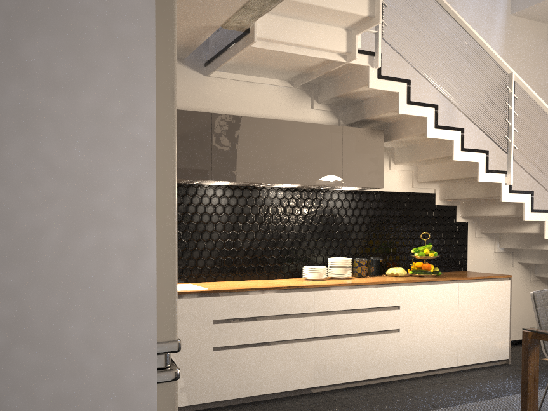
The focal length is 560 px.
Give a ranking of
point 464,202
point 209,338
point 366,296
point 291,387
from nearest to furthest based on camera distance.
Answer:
point 209,338 < point 291,387 < point 366,296 < point 464,202

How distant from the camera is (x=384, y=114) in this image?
16.0 feet

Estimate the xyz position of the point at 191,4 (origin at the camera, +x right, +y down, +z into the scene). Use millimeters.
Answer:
(-507, -1237, 3585)

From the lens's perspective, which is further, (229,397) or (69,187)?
(229,397)

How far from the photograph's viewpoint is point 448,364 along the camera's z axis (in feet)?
16.7

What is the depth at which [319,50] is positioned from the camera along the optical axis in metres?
4.25

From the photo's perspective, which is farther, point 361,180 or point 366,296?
point 361,180

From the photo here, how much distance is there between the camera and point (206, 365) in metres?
4.08

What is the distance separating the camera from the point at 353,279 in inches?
196

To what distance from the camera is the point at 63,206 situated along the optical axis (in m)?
0.46

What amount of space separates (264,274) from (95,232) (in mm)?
4530

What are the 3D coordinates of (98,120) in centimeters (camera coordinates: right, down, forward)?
(-14, -7, 47)

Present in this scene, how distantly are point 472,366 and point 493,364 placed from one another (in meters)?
0.28

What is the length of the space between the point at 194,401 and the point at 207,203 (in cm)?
161

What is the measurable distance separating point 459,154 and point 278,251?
1781mm

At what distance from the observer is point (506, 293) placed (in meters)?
5.44

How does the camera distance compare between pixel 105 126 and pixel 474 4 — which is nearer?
pixel 105 126

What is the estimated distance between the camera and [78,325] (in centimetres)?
46

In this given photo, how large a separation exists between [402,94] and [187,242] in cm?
213

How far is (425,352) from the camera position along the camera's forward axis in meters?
4.97

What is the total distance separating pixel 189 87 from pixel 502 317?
3654 millimetres

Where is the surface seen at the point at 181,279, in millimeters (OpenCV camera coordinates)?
(-760, 609, 4633)

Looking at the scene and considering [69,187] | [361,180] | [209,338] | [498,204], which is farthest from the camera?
[498,204]
